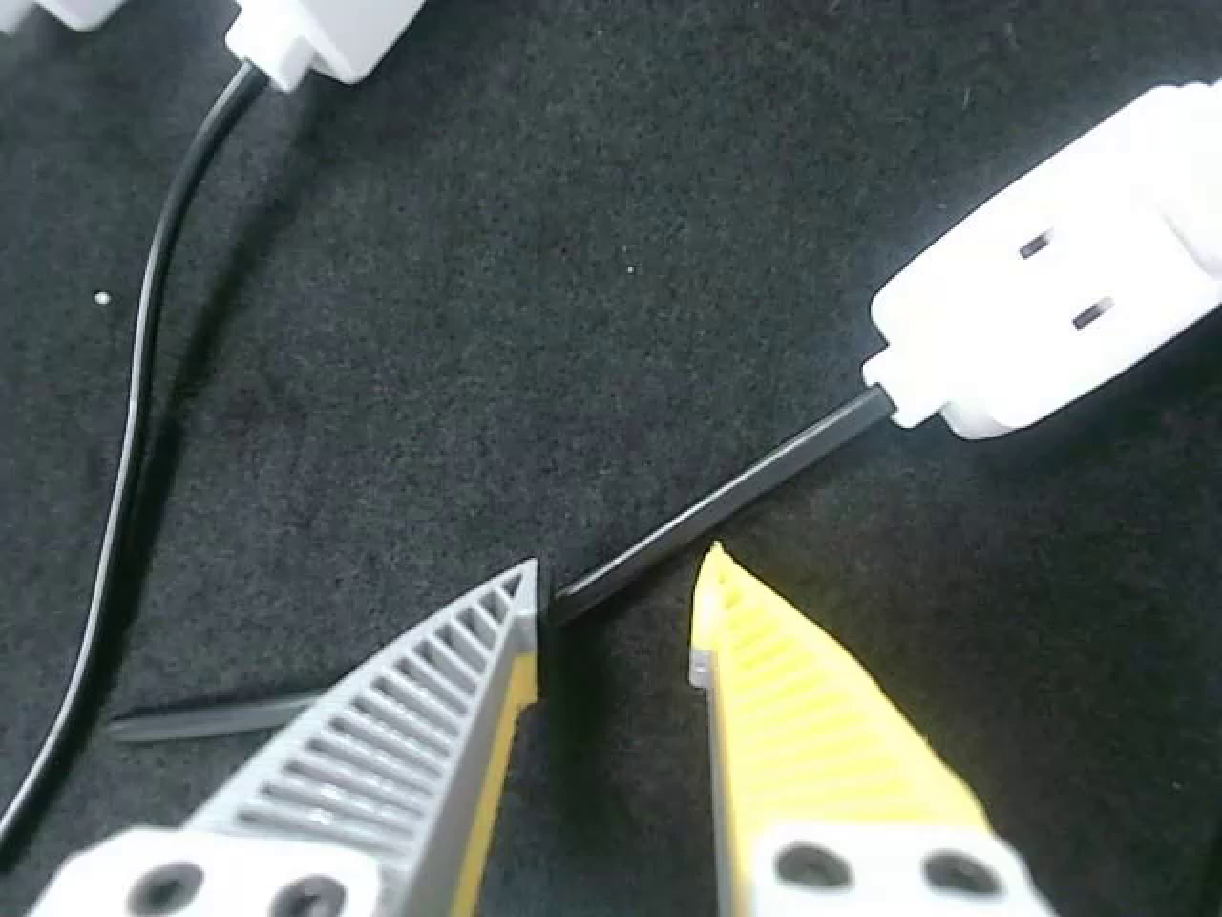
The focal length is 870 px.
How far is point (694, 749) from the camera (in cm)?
13.5
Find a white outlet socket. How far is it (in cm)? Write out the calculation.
Location: (1051, 318)
Endpoints: (1011, 183), (1133, 363)
Size in the image = sqrt((1133 - 1011)**2 + (363 - 183)**2) = 217 px
True size ~ 3.0 cm
Depth = focal length * true size / size in the image = 870 * 3.0 / 217 = 12.0 cm
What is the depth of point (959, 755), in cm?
13.3
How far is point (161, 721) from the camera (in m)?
0.139
